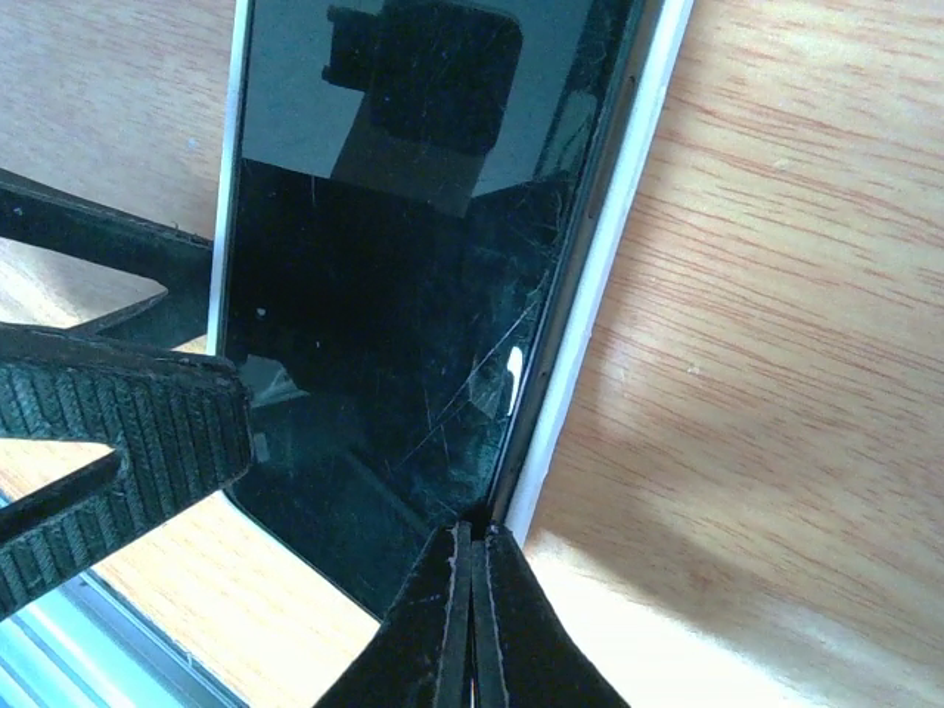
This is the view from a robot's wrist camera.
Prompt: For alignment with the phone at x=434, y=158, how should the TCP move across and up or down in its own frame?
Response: left 0.6 cm, then up 6.0 cm

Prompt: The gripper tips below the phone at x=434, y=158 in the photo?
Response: yes

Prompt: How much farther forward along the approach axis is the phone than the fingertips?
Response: 2.3 cm

